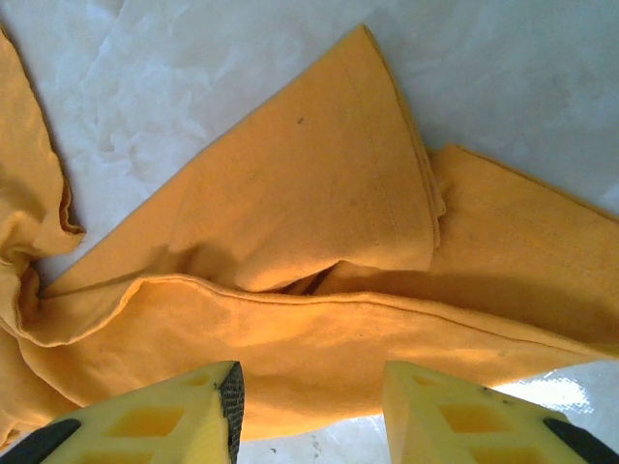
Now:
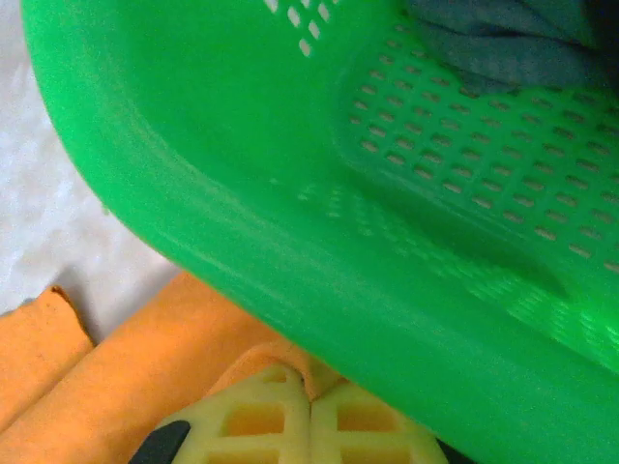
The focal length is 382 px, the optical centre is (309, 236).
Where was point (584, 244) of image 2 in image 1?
out of view
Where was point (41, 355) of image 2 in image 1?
out of view
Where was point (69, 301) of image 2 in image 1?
out of view
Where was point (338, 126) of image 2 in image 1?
out of view
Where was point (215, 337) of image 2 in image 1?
out of view
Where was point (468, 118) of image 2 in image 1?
out of view
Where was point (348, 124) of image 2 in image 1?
out of view
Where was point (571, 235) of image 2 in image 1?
out of view
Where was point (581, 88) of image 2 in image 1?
out of view
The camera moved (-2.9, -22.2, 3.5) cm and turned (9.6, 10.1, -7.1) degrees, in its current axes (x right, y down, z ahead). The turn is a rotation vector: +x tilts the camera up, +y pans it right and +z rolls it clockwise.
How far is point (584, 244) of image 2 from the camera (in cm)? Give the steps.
Match in image 1: out of view, so can't triangulate
Depth by eye ≈ 12.6 cm
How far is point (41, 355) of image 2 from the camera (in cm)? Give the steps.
Match in image 1: out of view, so can't triangulate
Depth by eye ≈ 17.4 cm
